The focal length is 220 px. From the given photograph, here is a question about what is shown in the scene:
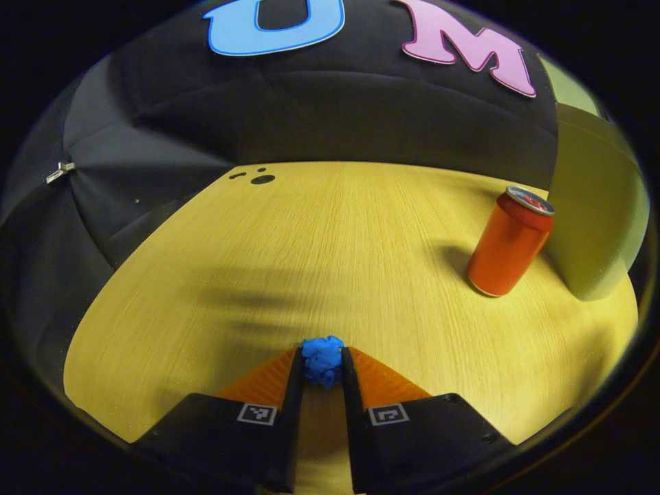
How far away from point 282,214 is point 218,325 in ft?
0.69

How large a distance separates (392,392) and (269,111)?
21.14 inches

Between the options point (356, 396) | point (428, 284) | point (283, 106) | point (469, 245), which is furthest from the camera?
point (283, 106)

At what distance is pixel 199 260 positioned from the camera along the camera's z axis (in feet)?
0.82

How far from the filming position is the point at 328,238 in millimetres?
277

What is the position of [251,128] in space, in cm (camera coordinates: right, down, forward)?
(-17.6, -31.4, 41.9)

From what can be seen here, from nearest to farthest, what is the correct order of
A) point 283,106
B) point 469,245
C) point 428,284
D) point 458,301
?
1. point 458,301
2. point 428,284
3. point 469,245
4. point 283,106

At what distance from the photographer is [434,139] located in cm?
40.8

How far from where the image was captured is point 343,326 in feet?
0.58

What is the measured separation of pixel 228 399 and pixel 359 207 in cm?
32.3

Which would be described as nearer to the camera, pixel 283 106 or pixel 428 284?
pixel 428 284

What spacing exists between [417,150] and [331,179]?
230 millimetres

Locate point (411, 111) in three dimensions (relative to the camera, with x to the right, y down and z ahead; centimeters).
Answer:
(17.6, -32.7, 36.0)

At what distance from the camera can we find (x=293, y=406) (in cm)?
6.9

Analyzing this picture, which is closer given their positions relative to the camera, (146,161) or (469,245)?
(469,245)

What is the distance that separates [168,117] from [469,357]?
0.74 metres

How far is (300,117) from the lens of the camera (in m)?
0.40

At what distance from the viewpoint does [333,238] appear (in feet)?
0.91

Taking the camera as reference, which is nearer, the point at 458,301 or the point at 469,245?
the point at 458,301

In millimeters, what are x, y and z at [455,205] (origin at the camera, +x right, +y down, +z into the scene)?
(228, -88, 348)

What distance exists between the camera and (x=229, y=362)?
14.5cm

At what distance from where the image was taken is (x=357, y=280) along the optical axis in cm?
21.9

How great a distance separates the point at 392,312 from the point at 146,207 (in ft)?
2.19
